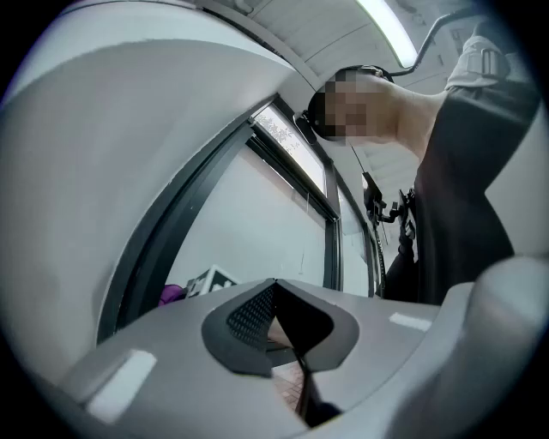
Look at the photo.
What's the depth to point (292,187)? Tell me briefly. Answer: Point (292,187) appears at a camera distance of 766mm.
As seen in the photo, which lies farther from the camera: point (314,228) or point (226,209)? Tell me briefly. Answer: Of the two, point (314,228) and point (226,209), the farther is point (314,228).
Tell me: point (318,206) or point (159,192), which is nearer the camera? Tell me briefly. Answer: In the depth comparison of point (318,206) and point (159,192), the closer one is point (159,192).
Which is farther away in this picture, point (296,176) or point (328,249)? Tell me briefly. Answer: Given point (296,176) and point (328,249), the farther one from the lens is point (328,249).
